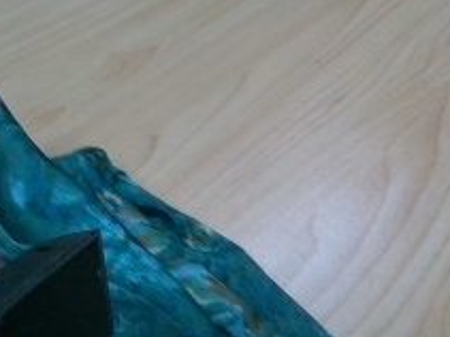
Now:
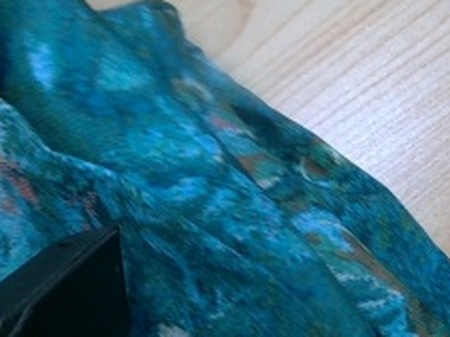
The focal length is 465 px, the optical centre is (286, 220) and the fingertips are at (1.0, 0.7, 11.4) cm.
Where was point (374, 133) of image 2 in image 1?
[234, 212]
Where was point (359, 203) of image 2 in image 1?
[220, 258]
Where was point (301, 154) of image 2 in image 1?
[188, 232]
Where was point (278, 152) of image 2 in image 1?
[172, 232]
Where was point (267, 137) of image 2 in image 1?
[166, 224]
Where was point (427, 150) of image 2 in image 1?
[270, 218]
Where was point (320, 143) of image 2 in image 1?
[197, 224]
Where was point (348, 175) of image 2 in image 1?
[216, 242]
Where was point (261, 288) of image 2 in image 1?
[141, 308]
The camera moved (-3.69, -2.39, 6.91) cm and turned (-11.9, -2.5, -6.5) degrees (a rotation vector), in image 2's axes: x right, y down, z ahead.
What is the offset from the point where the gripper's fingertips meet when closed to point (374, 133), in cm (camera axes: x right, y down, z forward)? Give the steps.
Same point in image 1: (234, 212)
Lens distortion: small
With the camera's turn undone = (234, 212) rotated by (11.9, 2.5, 6.5) degrees = (260, 109)
Parallax in x = 260 − 374 = -114 px
Pixels from centre = 260 − 286 = -26 px
Depth = (focal length × move right − pixels from centre × move ahead) / parallax = (465 × (-3.69) − (-26) × 6.91) / (-114) = (-1715.85 − (-179.66)) / (-114) = -1536.19 / (-114) = 13.5 cm
Right of the camera = (x − centre x) × depth / focal length = (374 − 286) × 13.5 / 465 = 2.6 cm
Down from the camera = (y − centre y) × depth / focal length = (133 − 220) × 13.5 / 465 = -2.5 cm
Offset = (right, down, depth) − fingertips = (2.6, -2.5, 13.5) − (1.0, 0.7, 11.4) = (1.6, -3.2, 2.1) cm
Between the fingers? no
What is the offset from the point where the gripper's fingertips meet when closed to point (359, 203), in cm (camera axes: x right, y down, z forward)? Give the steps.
Same point in image 1: (220, 258)
Lens distortion: small
With the camera's turn undone = (220, 258) rotated by (11.9, 2.5, 6.5) degrees = (242, 155)
Parallax in x = 242 − 359 = -117 px
Pixels from centre = 242 − 286 = -44 px
Depth = (focal length × move right − pixels from centre × move ahead) / parallax = (465 × (-3.69) − (-44) × 6.91) / (-117) = (-1715.85 − (-304.04)) / (-117) = -1411.81 / (-117) = 12.1 cm
Right of the camera = (x − centre x) × depth / focal length = (359 − 286) × 12.1 / 465 = 1.9 cm
Down from the camera = (y − centre y) × depth / focal length = (203 − 220) × 12.1 / 465 = -0.4 cm
Offset = (right, down, depth) − fingertips = (1.9, -0.4, 12.1) − (1.0, 0.7, 11.4) = (0.9, -1.1, 0.7) cm
Between the fingers? maybe
